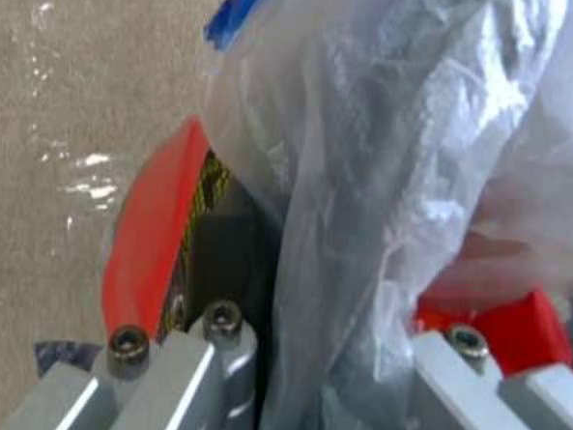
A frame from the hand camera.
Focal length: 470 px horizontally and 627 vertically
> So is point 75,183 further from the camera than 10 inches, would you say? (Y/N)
Y
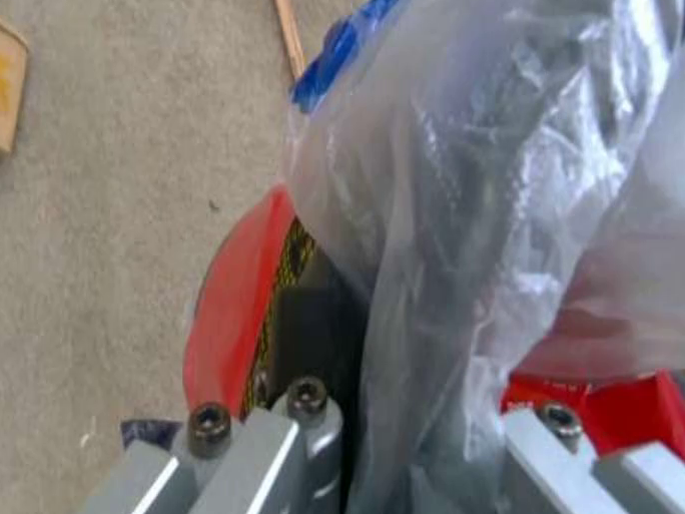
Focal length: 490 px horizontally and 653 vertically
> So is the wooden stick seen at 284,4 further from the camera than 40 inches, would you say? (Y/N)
N
